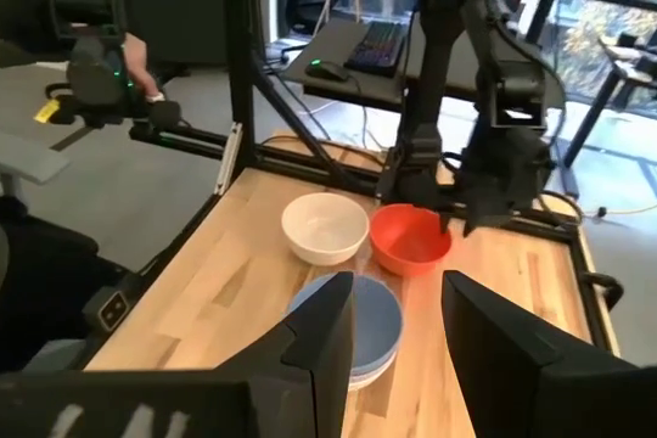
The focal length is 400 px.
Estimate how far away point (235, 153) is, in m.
0.832
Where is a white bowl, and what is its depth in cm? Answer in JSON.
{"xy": [324, 218], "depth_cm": 74.4}
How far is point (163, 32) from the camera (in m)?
2.829
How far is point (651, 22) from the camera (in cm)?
332.1
